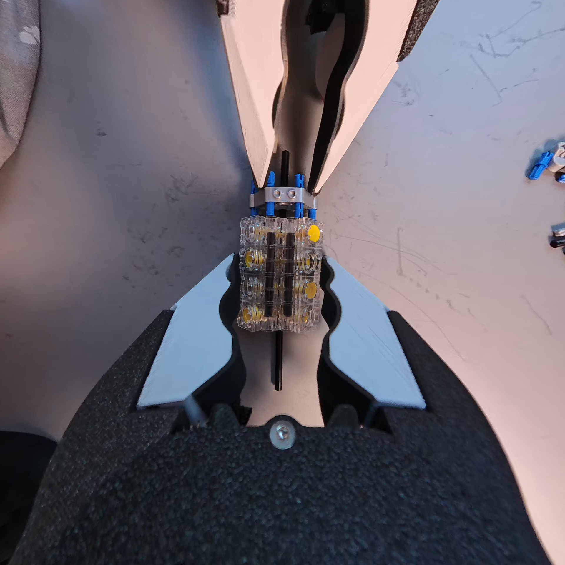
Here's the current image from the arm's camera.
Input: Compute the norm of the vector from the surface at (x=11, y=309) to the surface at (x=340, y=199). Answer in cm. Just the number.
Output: 24.2
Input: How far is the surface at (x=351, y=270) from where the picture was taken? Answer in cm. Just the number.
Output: 15.5
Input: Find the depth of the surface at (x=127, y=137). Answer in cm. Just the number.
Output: 16.2
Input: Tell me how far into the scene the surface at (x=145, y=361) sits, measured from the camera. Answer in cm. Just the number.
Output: 7.2
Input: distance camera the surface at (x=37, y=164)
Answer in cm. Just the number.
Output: 16.6
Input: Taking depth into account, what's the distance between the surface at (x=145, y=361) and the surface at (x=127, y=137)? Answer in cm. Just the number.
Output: 16.5
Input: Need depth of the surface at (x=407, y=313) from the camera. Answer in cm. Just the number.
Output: 15.3
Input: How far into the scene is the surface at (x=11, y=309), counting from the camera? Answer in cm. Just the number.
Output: 16.9
